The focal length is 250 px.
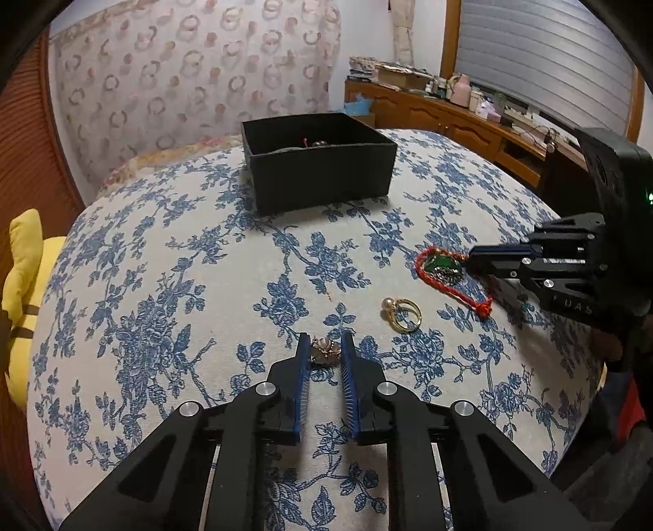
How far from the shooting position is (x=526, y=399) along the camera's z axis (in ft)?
0.350

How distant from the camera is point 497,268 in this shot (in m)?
0.147

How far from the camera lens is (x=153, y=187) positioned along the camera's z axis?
0.256 metres

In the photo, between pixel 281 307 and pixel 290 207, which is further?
pixel 290 207

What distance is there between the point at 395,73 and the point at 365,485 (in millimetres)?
2038

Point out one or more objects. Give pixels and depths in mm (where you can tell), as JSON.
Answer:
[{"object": "flowered cloth", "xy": [163, 265], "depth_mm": 169}, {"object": "wooden sideboard", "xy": [449, 118], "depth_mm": 1161}, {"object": "green pendant", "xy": [443, 267], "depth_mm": 172}, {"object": "yellow plush toy", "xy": [24, 262]}, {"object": "open black box", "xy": [323, 180], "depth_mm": 200}, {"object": "pearl", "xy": [324, 353], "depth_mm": 126}]

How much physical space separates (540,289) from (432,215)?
134 millimetres

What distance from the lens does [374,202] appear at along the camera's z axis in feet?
0.753

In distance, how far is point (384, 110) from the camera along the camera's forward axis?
1.575 m

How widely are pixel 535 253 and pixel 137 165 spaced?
1440mm

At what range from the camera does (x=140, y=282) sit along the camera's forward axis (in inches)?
6.14

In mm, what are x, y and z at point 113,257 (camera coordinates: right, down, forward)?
(-201, -20, 173)

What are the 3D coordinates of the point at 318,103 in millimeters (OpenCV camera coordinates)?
(-71, -1527, 1819)

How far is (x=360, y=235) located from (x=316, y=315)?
8.1 cm

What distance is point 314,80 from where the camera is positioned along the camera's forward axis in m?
1.639

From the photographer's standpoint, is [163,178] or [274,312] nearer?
[274,312]

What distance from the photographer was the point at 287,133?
0.867 feet
